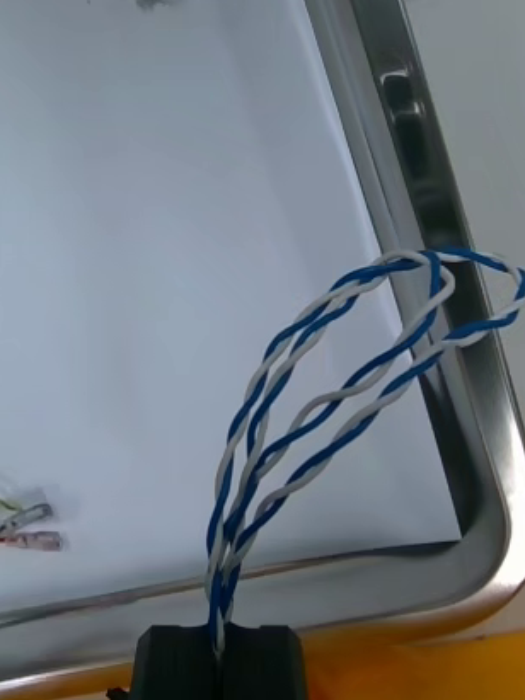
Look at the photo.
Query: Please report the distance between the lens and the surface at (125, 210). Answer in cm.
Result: 21.5 cm.
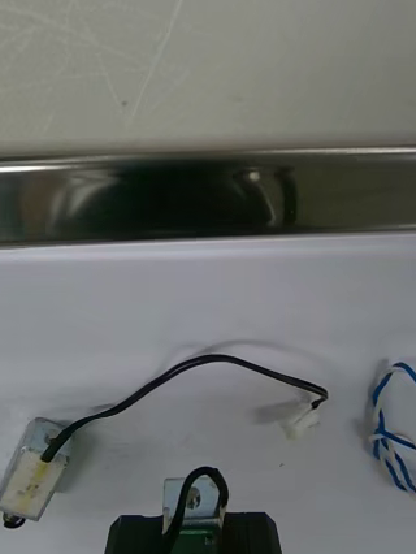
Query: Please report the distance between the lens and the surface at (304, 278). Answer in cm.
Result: 10.8 cm.
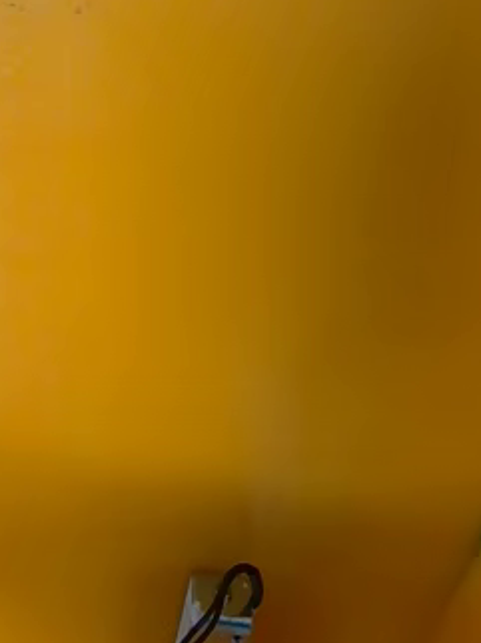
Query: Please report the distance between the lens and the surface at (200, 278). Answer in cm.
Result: 10.8 cm.
